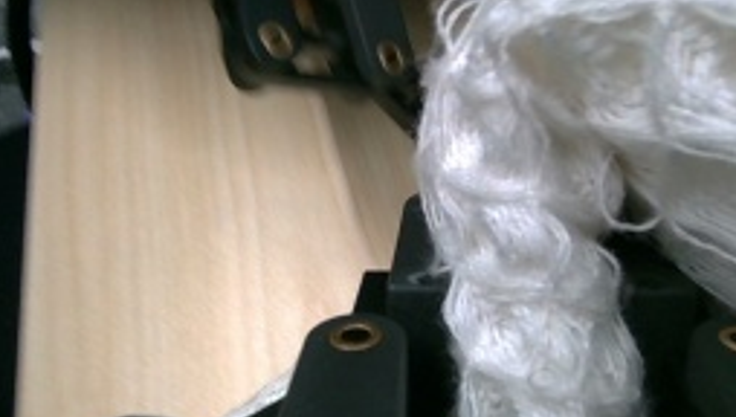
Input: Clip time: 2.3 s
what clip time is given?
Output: The clip time is 2.3 s.
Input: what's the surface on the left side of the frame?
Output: Pale, light-grained wood-look surface
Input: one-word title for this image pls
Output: Strands
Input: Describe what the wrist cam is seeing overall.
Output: A close-up of a thick, fuzzy bundle of white strands fills the right side, in front of black mechanical parts with brass-coloured ringed holes. A pale wood-look surface takes up most of the left side. The top of the view is a bit blurry, with more black hardware there.
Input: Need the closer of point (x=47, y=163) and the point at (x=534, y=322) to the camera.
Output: the point at (x=534, y=322)
